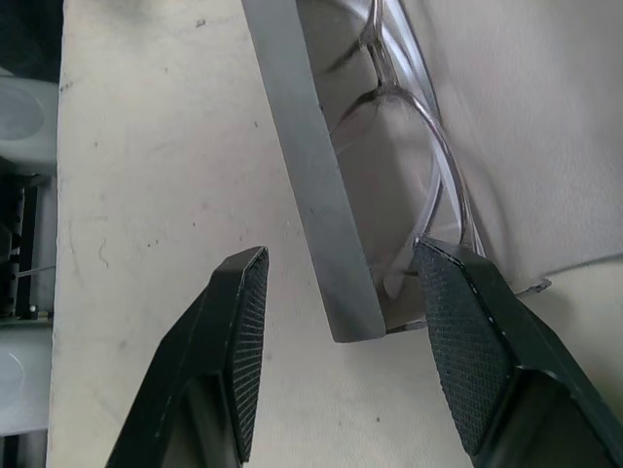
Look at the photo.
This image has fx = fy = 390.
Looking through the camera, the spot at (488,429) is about 6.6 cm away.
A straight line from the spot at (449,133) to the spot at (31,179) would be 41.5 cm long.
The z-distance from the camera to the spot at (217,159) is 14.3 cm.
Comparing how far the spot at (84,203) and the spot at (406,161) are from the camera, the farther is the spot at (84,203).
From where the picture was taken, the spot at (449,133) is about 12.1 cm away.
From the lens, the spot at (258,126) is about 14.0 cm away.
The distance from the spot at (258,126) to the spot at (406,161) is 5.4 cm.
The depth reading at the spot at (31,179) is 38.5 cm.
